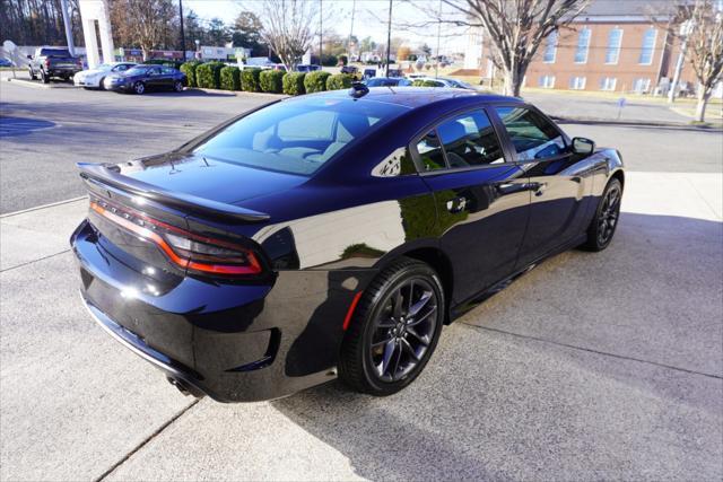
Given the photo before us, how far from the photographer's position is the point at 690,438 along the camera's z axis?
99.3 inches

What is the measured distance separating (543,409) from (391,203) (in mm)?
1366

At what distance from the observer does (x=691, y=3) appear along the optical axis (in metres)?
27.2

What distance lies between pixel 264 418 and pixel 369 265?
38.0 inches

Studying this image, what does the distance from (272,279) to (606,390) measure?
205 cm

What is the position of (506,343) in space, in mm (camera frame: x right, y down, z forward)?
(959, 679, 3369)

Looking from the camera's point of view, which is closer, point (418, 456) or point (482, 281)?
point (418, 456)

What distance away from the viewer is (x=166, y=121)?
15.6 metres

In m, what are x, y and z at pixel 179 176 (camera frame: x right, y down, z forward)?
(-0.92, -0.33, 2.57)

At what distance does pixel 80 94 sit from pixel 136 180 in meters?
25.6

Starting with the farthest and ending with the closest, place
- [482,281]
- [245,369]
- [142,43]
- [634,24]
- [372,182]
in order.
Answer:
[634,24]
[142,43]
[482,281]
[372,182]
[245,369]

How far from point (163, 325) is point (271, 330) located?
46 centimetres

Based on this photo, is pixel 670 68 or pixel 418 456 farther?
pixel 670 68

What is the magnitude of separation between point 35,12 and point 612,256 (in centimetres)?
9055

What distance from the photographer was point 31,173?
7898mm

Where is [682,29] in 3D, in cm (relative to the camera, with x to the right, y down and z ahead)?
(1717, -1129, 2723)

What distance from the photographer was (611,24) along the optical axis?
179 ft

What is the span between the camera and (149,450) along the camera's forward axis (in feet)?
7.77

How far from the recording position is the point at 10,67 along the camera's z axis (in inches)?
1988

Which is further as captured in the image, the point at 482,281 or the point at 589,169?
the point at 589,169

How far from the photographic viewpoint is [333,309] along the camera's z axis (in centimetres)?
234

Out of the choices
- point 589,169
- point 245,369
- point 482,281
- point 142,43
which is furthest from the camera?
point 142,43

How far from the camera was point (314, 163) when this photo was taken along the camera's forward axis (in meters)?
2.68
